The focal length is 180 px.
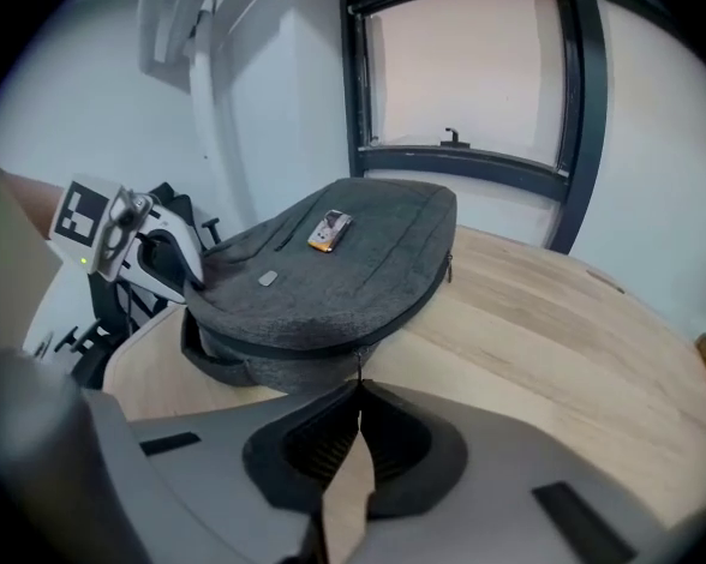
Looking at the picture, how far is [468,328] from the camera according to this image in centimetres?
16.4

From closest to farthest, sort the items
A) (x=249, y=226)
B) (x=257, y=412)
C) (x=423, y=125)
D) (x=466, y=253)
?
(x=257, y=412) < (x=466, y=253) < (x=423, y=125) < (x=249, y=226)

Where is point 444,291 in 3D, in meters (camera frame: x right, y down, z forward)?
(0.115, 0.011, 0.212)

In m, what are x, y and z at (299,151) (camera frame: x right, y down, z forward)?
(-0.272, -0.651, 0.791)

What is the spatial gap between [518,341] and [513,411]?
77mm

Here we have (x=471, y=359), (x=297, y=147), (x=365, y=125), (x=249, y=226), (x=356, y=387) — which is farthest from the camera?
(x=249, y=226)

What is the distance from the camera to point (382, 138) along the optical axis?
0.721m

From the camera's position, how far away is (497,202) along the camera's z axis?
1.769ft

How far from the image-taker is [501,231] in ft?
1.907

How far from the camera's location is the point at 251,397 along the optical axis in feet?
0.425

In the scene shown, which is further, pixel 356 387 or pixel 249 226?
pixel 249 226

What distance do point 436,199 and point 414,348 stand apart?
0.809ft

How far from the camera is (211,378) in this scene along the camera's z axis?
0.143m

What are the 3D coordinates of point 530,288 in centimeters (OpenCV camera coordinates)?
(25.6, 0.7, 19.7)

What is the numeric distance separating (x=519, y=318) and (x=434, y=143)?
0.762m

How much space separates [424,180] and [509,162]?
34.0 centimetres

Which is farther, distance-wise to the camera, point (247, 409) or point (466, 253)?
point (466, 253)

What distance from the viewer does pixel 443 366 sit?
137mm

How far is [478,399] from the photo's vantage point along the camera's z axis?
109 mm

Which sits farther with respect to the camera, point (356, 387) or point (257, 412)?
point (356, 387)

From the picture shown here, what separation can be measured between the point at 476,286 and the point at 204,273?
339mm

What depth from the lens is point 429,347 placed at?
0.505 ft

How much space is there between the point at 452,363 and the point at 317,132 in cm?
98.6
